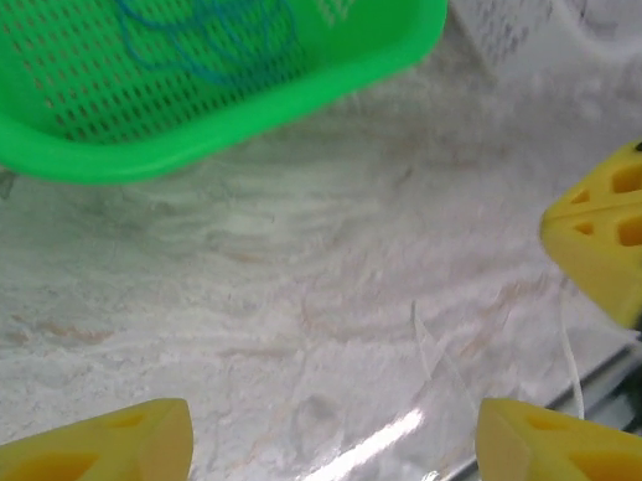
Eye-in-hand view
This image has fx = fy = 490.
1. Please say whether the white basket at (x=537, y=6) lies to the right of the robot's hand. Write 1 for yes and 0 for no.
1
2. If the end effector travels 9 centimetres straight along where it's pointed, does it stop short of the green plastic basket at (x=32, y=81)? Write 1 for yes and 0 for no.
1
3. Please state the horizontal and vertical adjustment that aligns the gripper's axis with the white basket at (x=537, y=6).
Right 13.7 centimetres; up 7.5 centimetres
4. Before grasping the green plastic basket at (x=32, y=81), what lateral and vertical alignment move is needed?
Left 16.5 centimetres; up 3.8 centimetres
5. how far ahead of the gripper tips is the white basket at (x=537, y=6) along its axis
29.5 centimetres
